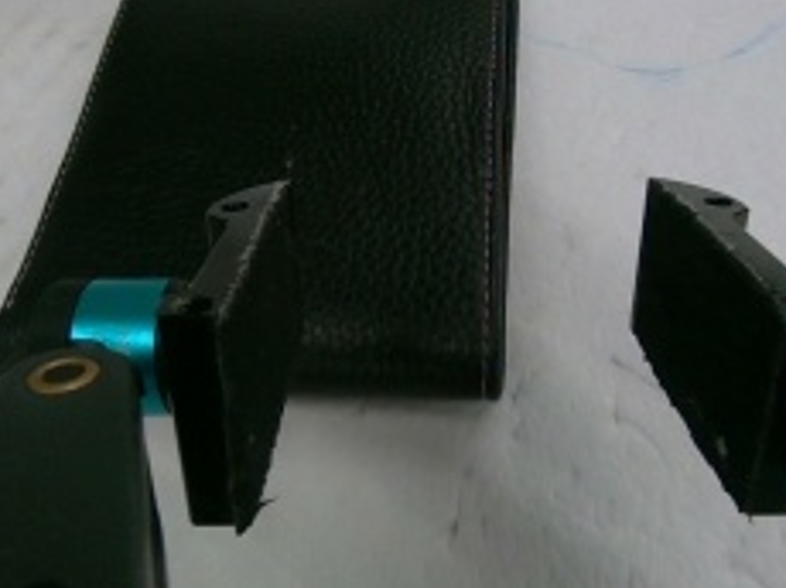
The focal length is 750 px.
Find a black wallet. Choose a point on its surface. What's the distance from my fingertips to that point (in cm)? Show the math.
Where the fingertips would meet: at (468, 322), depth ≈ 11.2 cm
Black wallet: at (316, 73), depth ≈ 16.4 cm
Forward = object depth - fingertip depth = 16.4 - 11.2 = 5.2 cm
Right of the fingertips ≈ -2.9 cm
Down from the fingertips ≈ -5.2 cm
Total distance = √(forward² + right² + down²) = √(5.2² + (-2.9)² + (-5.2)²) = 7.9 cm
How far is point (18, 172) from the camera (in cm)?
17.9
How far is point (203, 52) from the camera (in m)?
0.171
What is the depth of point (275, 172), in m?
0.152
